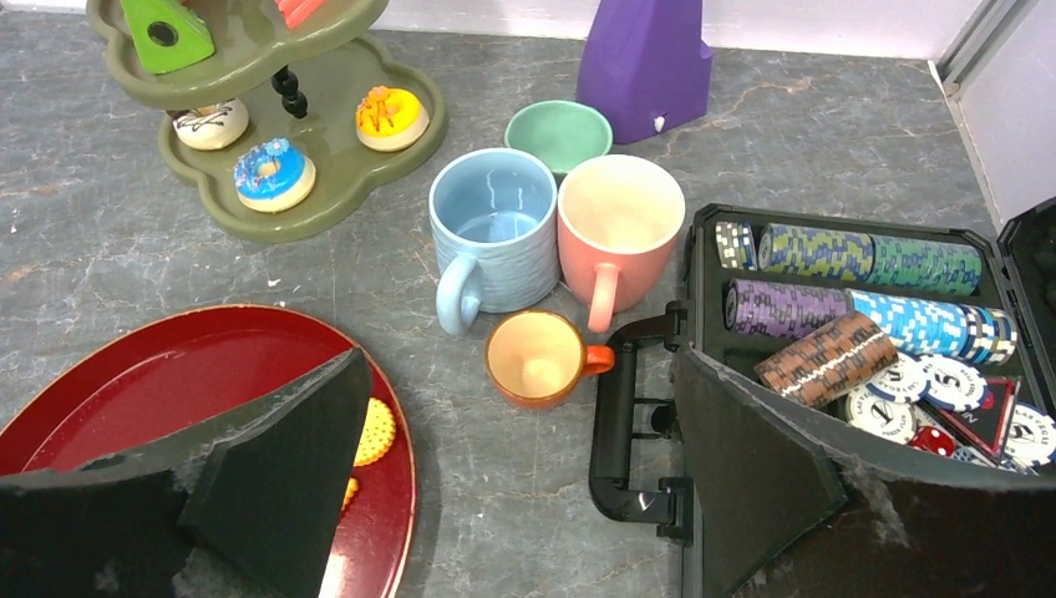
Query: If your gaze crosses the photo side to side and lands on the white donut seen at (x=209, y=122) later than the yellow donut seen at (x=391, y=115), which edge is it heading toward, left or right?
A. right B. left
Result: B
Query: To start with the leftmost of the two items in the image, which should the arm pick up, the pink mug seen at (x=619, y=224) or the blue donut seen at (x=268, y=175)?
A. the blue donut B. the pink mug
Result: A
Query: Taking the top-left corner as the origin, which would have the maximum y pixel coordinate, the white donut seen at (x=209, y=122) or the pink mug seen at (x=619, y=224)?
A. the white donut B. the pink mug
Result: B
